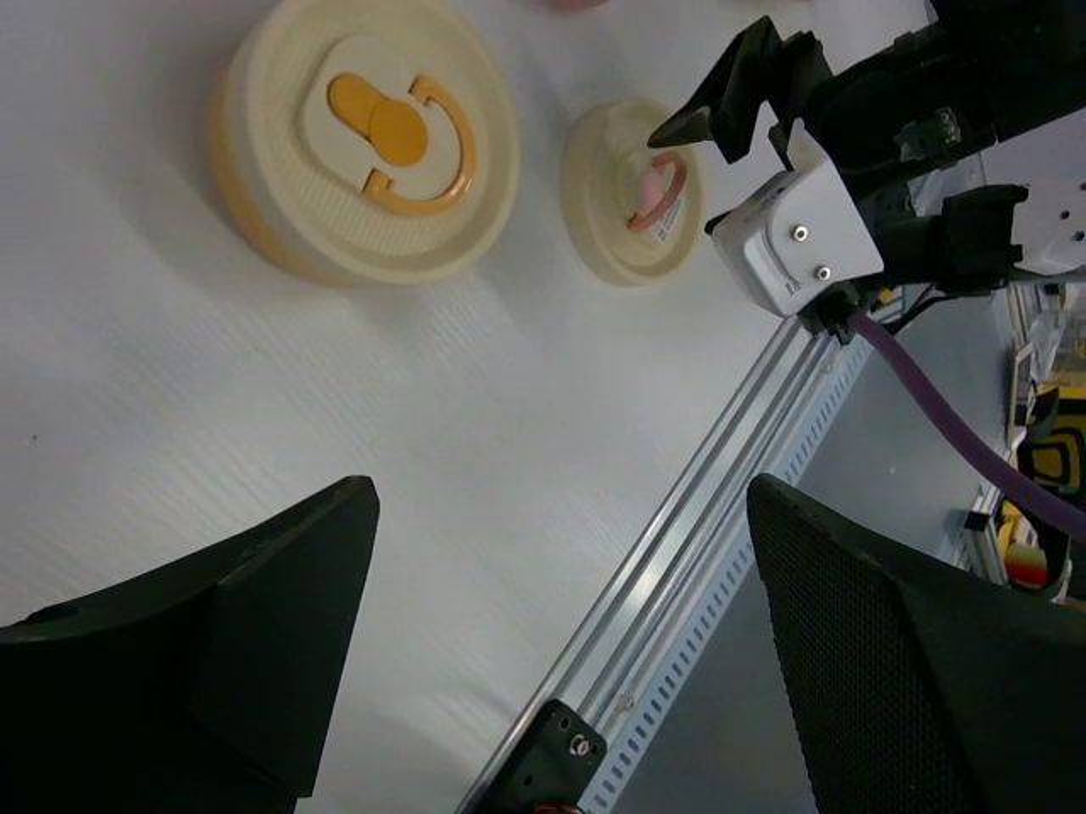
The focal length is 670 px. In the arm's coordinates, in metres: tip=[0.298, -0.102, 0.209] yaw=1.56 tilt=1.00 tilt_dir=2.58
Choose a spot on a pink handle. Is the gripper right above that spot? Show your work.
Pink handle: at (638, 224)
Where the gripper would land: (289, 428)
Offset right in the image ≈ 0.209 m
Offset up in the image ≈ 0.114 m
Image right, in the arm's axes = (cos(yaw), sin(yaw)) = (cos(1.56), sin(1.56)) = (0.011, 1.000)
Image up, in the arm's axes = (-sin(yaw), cos(yaw)) = (-1.000, 0.011)
Move = offset right * image right + offset up * image up = 0.209 * (0.011, 1.000) + 0.114 * (-1.000, 0.011) = (-0.112, 0.210) m
New position = tip + move = (0.298, -0.102) + (-0.112, 0.210) = (0.186, 0.108) m
Distance to move = sqrt((-0.112)^2 + 0.210^2) = 0.238 m
Lined up (within 0.02 m)? 0.238 >= 0.02, so no
